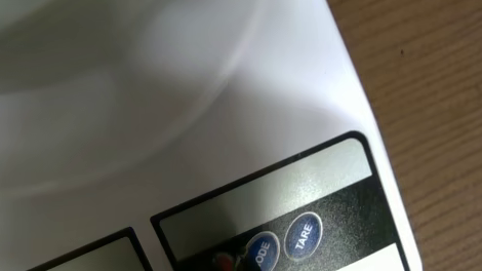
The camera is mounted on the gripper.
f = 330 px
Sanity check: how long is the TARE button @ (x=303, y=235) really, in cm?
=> 1.6 centimeters.
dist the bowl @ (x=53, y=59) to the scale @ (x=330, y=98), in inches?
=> 3.2 inches.
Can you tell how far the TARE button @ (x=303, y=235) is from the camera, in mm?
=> 102 millimeters.
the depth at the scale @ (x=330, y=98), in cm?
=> 10.0 centimeters.
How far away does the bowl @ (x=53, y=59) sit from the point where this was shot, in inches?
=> 3.7 inches.
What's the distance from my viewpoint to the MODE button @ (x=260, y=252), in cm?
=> 10.1 centimeters.
